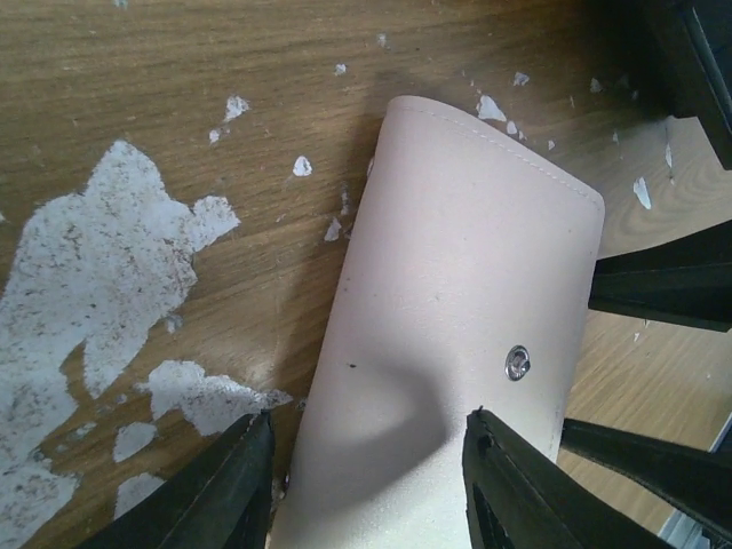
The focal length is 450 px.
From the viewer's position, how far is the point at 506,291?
0.109 metres

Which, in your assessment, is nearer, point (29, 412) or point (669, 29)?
point (29, 412)

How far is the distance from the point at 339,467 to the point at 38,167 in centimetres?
7.7

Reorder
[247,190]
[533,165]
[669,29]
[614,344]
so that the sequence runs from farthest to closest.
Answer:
1. [614,344]
2. [669,29]
3. [533,165]
4. [247,190]

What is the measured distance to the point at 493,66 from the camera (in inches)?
5.25

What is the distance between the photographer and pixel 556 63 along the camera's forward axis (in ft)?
0.503

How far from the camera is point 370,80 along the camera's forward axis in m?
0.107

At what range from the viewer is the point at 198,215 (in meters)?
0.085

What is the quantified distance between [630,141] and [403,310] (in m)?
0.159

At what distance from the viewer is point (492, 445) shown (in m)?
0.074

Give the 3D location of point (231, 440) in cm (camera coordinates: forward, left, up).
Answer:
(7.7, 2.3, -2.8)

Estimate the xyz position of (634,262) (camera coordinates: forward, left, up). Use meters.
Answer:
(0.129, -0.078, 0.005)

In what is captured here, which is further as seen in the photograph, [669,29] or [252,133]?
[669,29]

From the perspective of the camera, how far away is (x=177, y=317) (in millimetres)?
85

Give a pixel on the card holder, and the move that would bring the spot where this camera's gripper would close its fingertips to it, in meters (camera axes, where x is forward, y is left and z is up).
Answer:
(458, 309), offset (0.007, -0.021, 0.027)

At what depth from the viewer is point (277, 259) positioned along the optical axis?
96 millimetres

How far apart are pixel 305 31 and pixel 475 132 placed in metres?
0.043

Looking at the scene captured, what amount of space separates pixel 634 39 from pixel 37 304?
22.0cm
